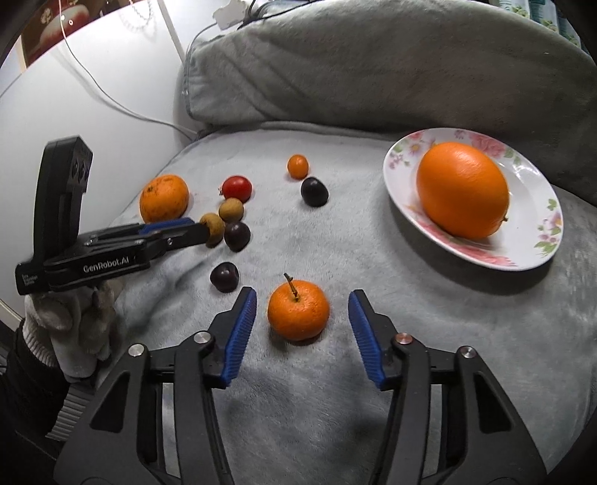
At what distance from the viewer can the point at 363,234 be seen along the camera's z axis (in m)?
0.18

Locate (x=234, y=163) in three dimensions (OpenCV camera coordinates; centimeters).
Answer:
(-9.5, -10.6, 31.4)

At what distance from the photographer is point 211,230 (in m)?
0.20

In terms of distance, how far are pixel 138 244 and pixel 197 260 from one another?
0.09 meters

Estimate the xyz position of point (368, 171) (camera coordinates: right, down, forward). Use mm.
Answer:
(73, -68, 228)

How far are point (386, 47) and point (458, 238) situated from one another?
203mm

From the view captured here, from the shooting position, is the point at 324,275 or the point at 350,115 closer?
the point at 324,275

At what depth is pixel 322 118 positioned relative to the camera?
0.31 m

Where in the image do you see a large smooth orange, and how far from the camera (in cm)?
(463, 190), 11.3 cm

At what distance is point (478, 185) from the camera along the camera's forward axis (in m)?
0.11

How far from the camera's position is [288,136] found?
328 mm

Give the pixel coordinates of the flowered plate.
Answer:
(537,239)

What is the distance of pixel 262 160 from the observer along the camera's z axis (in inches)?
11.70

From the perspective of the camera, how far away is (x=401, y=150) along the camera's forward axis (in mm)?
196

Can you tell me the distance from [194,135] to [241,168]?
0.24 m

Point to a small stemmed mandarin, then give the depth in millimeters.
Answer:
(299,315), 120 millimeters

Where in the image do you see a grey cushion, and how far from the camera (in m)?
(373, 67), 0.196 m

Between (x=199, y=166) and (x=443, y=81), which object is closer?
(x=443, y=81)

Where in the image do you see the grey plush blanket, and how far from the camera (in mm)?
(335, 391), 107 mm

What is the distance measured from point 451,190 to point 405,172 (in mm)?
72

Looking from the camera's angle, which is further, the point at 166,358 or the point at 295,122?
the point at 295,122

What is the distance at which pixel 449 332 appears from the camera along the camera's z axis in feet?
0.36
